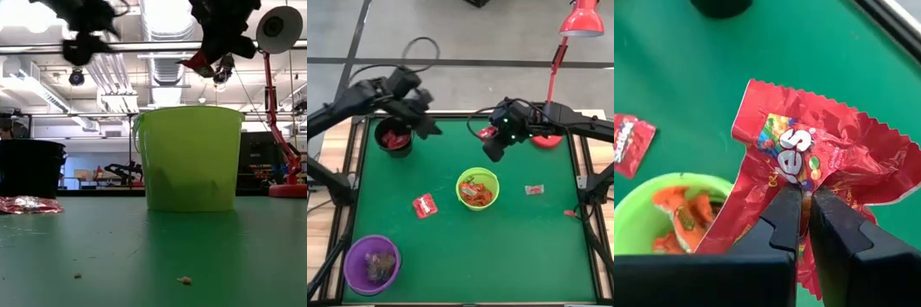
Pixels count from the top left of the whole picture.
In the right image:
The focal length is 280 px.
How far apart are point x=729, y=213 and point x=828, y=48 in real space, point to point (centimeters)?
Roughly 33.9 cm.

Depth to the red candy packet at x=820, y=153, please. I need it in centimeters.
Roughly 10.2 cm.

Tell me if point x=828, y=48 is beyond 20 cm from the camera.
Yes.

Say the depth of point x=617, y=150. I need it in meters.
Roughly 0.399 m.

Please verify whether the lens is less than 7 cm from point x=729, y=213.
No.

